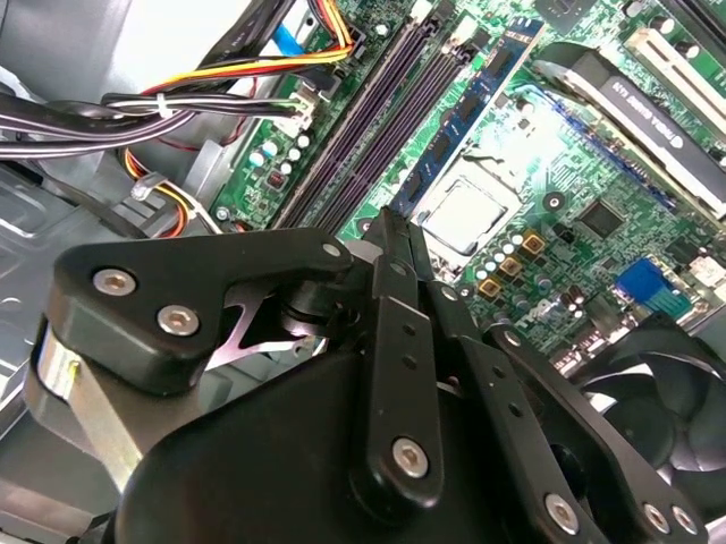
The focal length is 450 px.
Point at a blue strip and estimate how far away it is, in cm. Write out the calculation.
Position in the image: (286, 42)
Opposite edges: (277, 31), (295, 55)
Span in the image = sqrt((295 - 277)**2 + (55 - 31)**2) = 30 px
Real span ~ 1.2 cm
Distance = focal length * real span / span in the image = 450 * 1.2 / 30 = 18.0 cm
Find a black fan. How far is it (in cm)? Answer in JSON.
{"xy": [669, 413], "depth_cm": 19.7}
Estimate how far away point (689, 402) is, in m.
0.195
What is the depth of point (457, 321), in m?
0.116
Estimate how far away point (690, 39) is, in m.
0.203
